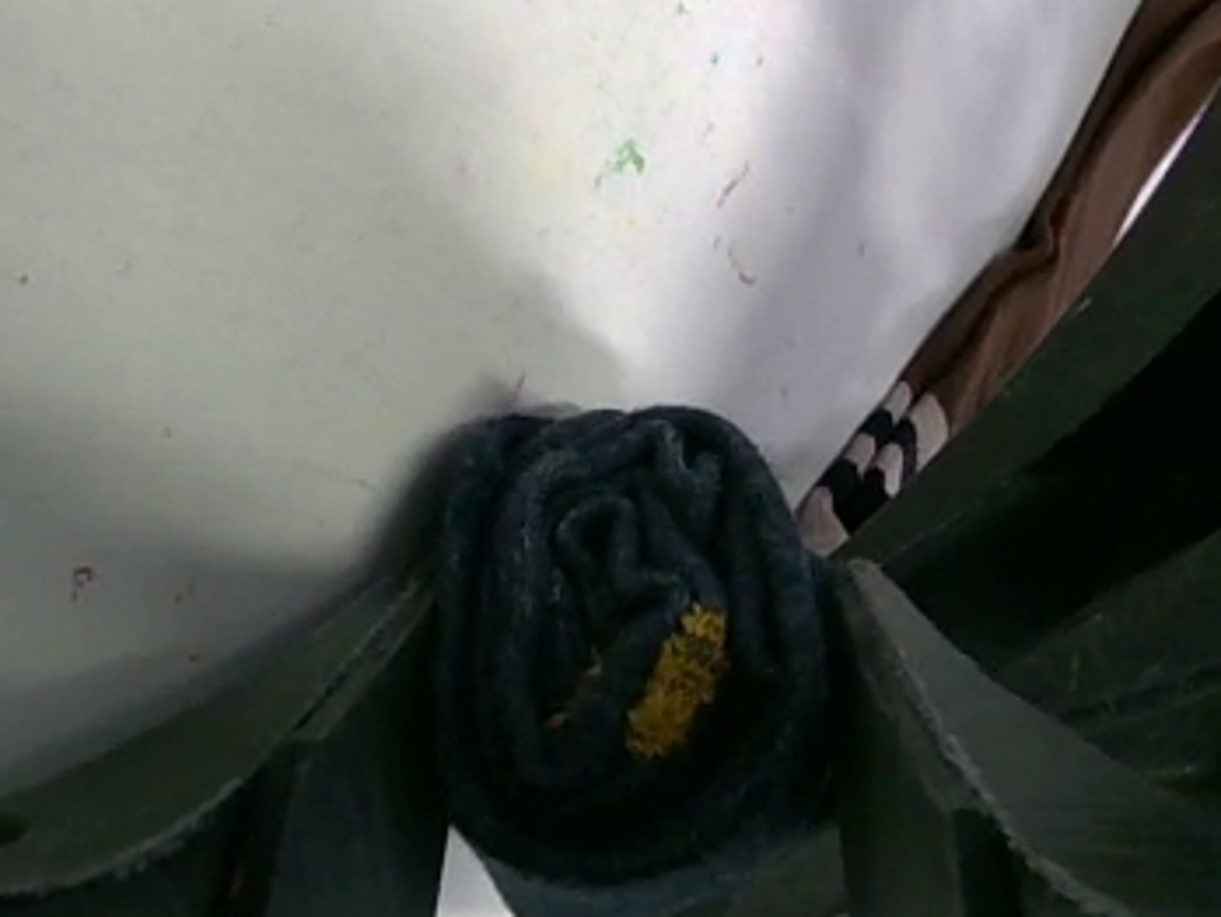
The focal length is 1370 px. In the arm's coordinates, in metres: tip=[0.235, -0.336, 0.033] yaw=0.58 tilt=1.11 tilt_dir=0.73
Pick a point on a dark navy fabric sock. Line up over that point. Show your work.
Dark navy fabric sock: at (638, 670)
Where the gripper would land: (482, 515)
Error right in the picture ≈ -0.017 m, after correcting for the viewing angle (in raw pixels, the point is right of the landing spot)
Error up in the picture ≈ 0.010 m, after correcting for the viewing angle (in raw pixels, the point is below the landing spot)
Picture right, in the arm's axes = (cos(yaw), sin(yaw)) = (cos(0.58), sin(0.58)) = (0.836, 0.548)
Picture up, in the arm's axes = (-sin(yaw), cos(yaw)) = (-0.548, 0.836)
Move = error right · picture right + error up · picture up = -0.017 · (0.836, 0.548) + 0.010 · (-0.548, 0.836) = (-0.020, -0.001) m
Target = tip + move = (0.235, -0.336) + (-0.020, -0.001) = (0.215, -0.337) m
Length of the move = √((-0.020)² + (-0.001)²) = 0.02002 m
Lined up before the move (within 0.02 m)? 0.02002 ≥ 0.02, so no
